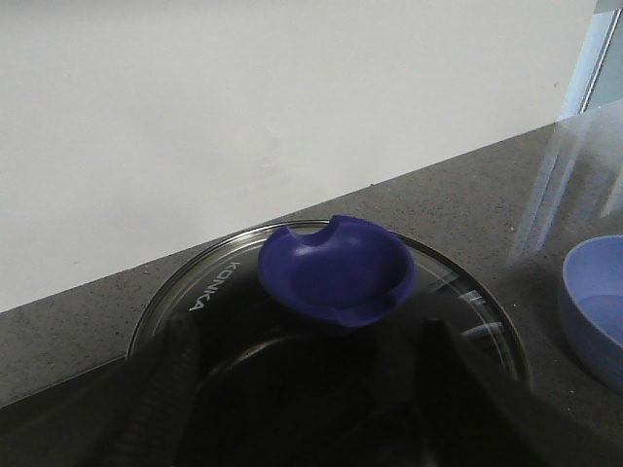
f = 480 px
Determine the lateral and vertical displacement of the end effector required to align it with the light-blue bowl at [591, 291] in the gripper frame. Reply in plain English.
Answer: In the gripper's frame, pointing the fingers straight at the light-blue bowl at [591, 291] calls for a shift of 248 millimetres right and 139 millimetres down.
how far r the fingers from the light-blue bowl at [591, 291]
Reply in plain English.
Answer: From the end effector fingertips to the light-blue bowl at [591, 291] it is 393 millimetres.
